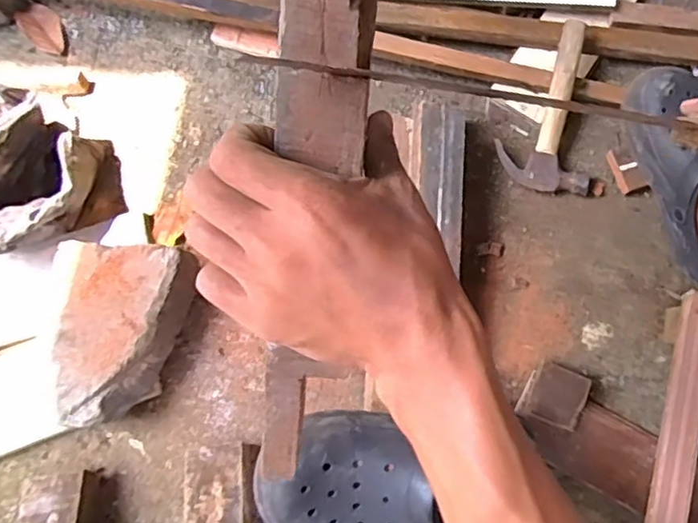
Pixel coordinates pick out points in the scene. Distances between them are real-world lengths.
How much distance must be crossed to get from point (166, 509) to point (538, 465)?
600 mm

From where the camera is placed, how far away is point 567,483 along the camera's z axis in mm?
671

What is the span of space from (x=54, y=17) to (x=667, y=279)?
91.9cm

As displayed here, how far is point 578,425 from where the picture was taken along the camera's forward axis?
65.6cm

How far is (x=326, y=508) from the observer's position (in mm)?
538

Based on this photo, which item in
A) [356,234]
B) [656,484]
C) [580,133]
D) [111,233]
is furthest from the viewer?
[111,233]

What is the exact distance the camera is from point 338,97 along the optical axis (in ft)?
0.876

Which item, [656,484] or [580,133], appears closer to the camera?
[656,484]

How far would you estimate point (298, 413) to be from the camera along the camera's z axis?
0.325 metres

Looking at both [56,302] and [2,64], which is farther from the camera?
[2,64]

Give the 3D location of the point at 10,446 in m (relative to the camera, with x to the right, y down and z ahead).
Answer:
(-0.382, 0.212, 0.787)

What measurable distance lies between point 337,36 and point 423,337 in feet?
0.447

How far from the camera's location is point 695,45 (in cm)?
69.7

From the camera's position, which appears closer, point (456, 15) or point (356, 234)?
point (356, 234)

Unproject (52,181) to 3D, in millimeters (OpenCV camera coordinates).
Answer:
(-367, -105, 830)

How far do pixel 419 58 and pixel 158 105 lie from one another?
368 millimetres

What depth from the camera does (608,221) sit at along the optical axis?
0.719 metres

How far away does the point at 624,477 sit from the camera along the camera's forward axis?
2.110ft

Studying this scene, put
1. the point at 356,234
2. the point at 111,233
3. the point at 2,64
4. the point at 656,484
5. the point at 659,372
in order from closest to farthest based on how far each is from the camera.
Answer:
1. the point at 356,234
2. the point at 656,484
3. the point at 659,372
4. the point at 111,233
5. the point at 2,64

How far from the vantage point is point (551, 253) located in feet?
2.365

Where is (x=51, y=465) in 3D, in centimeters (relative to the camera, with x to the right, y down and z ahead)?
(-33.5, 23.5, 78.2)

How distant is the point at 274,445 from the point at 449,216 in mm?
391

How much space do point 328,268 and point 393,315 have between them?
0.117ft
